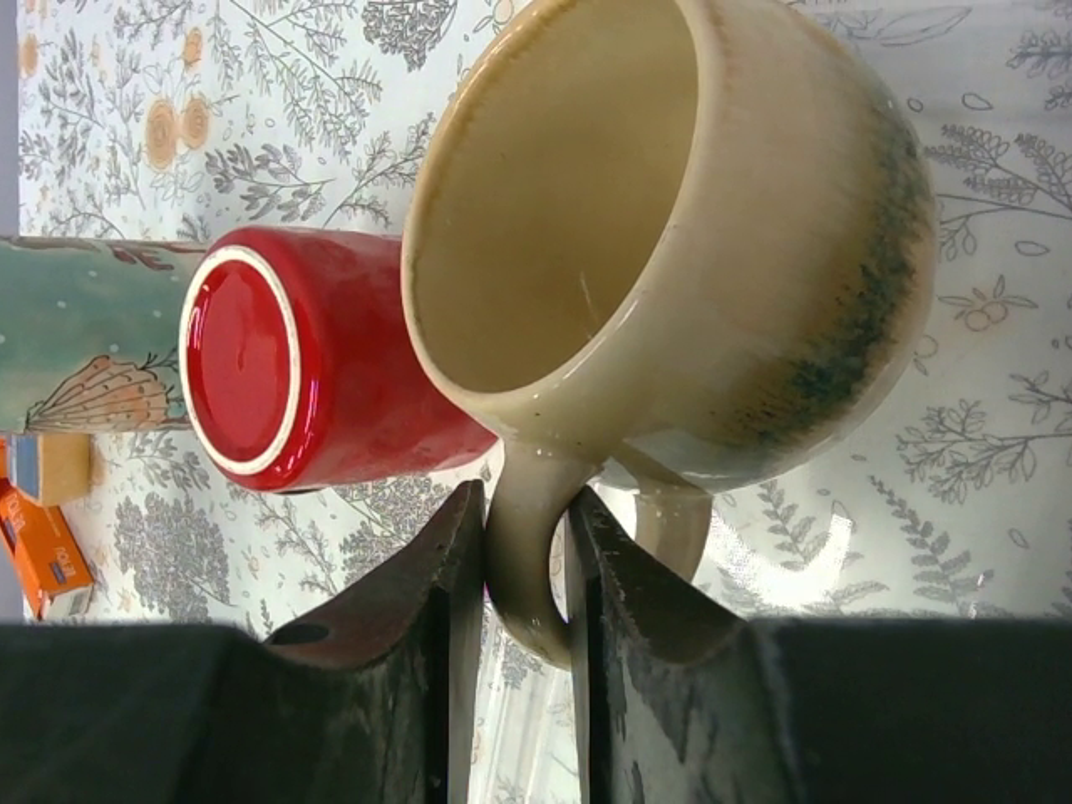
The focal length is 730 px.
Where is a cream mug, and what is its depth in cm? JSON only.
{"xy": [727, 154], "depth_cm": 9.8}
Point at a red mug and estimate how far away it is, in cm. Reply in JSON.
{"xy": [317, 409], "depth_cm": 20.0}
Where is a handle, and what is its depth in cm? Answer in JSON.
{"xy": [545, 476], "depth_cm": 12.9}
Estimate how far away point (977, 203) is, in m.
0.169
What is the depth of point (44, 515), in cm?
55.4
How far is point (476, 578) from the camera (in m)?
0.120
